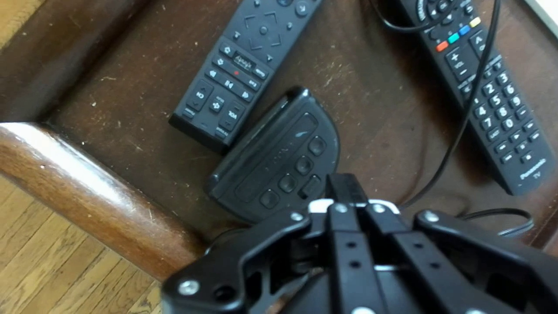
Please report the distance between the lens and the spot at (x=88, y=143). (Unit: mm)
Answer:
220
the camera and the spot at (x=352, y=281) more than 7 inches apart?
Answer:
No.
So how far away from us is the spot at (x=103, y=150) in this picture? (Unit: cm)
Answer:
22.2
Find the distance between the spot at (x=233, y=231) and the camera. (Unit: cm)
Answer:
23.4
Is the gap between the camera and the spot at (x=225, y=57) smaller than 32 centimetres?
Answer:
Yes.
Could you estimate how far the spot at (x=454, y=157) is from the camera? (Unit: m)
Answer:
0.269
